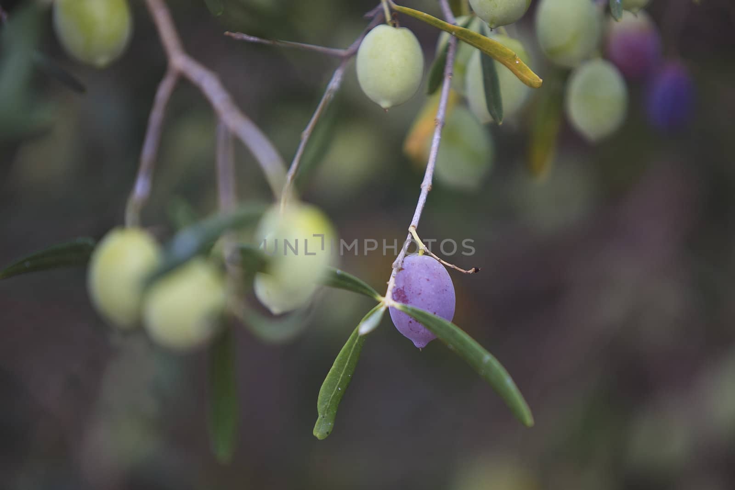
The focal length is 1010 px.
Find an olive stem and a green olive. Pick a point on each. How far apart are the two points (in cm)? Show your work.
Olive stem: pixel (322, 109), depth ≈ 23.1 cm
Green olive: pixel (121, 274), depth ≈ 20.5 cm
Gap across the image ≈ 5.4 cm
Depth gap = 23.1 − 20.5 = 2.6 cm
Total distance = √(gap across the image² + depth gap²) = √(5.4² + 2.6²) = 6.0 cm
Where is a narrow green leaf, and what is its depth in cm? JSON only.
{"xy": [223, 396], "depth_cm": 25.3}
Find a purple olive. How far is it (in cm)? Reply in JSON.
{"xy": [422, 295], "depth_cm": 21.8}
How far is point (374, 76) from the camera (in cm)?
22.5
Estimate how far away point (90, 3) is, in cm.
24.6
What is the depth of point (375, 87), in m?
0.226
